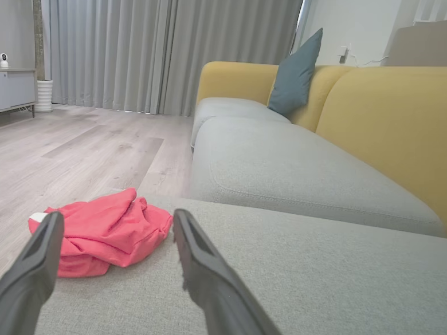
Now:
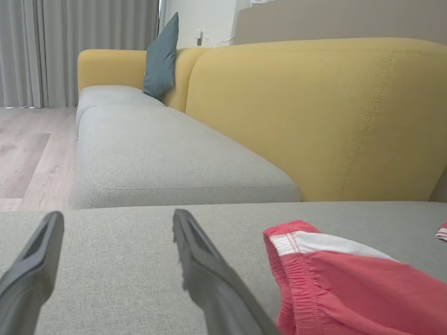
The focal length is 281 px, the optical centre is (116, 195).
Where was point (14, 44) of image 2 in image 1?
[143, 54]
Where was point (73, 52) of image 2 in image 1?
[197, 63]
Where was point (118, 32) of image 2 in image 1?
[248, 45]
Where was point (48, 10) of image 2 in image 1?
[180, 22]
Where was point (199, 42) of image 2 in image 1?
[342, 59]
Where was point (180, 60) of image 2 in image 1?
[317, 78]
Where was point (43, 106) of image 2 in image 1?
[158, 113]
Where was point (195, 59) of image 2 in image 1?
[336, 78]
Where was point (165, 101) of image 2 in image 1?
[293, 119]
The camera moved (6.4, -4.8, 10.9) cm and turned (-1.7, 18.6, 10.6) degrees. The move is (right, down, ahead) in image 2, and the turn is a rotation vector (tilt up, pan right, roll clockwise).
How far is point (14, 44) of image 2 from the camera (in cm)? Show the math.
Match in image 1: (143, 54)
Lens distortion: small
Corrected for the turn = (143, 54) rotated by (1.7, -18.6, -10.6) degrees = (22, 44)
Disparity in x = 22 - 14 = 8 px, too small to triangulate
Depth by eye ~ 328.6 cm
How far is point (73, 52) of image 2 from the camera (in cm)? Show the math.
Match in image 1: (197, 63)
Lens distortion: small
Corrected for the turn = (197, 63) rotated by (1.7, -18.6, -10.6) degrees = (79, 52)
Disparity in x = 79 - 73 = 6 px, too small to triangulate
Depth by eye ~ 341.6 cm
